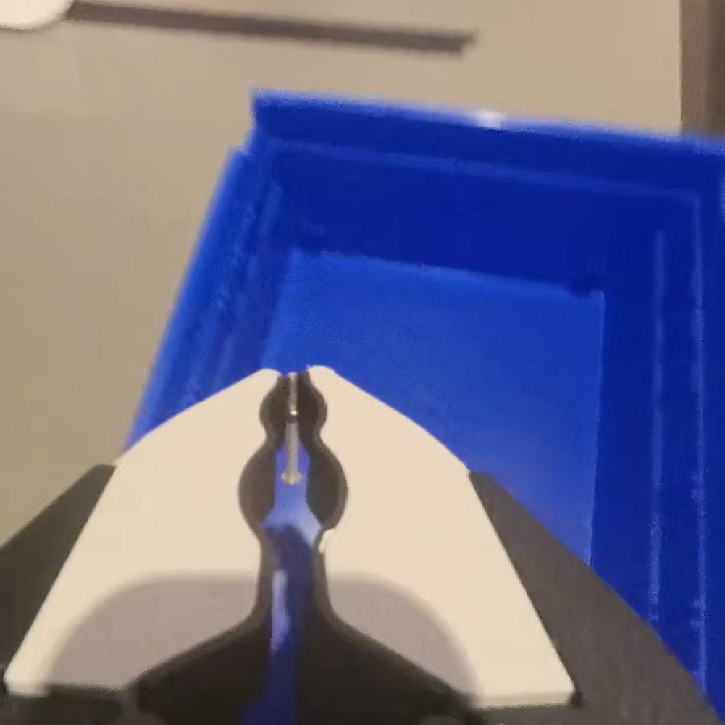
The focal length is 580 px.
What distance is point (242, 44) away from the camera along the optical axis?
0.443 m

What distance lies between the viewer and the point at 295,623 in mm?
268

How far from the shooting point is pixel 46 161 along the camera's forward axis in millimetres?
389

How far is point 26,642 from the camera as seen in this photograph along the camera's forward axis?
0.196ft

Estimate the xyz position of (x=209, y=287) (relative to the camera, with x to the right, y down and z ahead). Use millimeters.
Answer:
(-68, -31, 246)

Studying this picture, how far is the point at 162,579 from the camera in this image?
70 mm

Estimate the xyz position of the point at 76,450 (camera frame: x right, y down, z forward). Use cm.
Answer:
(-16.1, 5.0, 30.1)

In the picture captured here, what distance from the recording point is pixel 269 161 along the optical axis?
0.986ft

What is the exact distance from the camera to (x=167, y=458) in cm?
9.3

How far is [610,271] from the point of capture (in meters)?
0.340

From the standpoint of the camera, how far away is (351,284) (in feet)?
1.166
